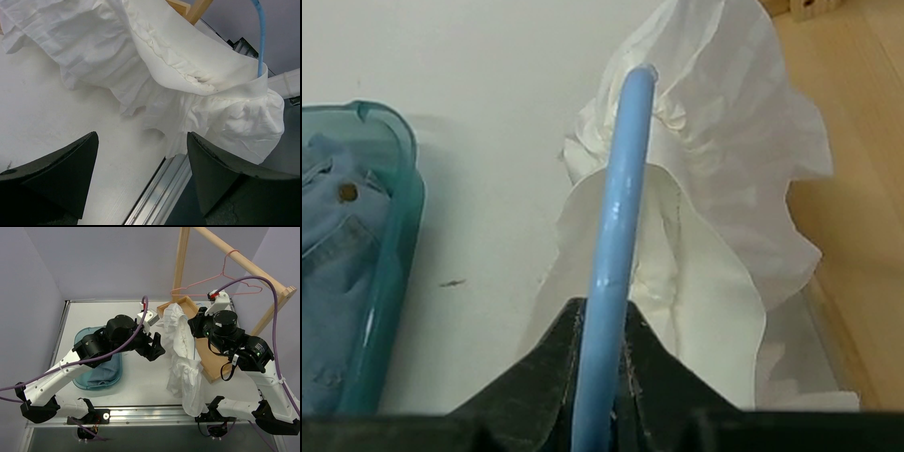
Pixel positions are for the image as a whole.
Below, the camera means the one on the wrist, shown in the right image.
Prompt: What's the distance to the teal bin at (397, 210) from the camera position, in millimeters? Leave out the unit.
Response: 593

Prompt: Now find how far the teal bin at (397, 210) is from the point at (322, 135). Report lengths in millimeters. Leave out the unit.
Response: 148

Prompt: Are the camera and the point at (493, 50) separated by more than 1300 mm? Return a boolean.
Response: False

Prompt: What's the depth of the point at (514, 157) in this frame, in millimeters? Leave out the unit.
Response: 667

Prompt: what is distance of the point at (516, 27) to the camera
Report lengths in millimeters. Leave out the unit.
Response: 738

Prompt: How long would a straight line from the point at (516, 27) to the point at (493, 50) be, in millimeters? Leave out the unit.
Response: 38

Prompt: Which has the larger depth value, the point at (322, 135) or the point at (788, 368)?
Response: point at (322, 135)

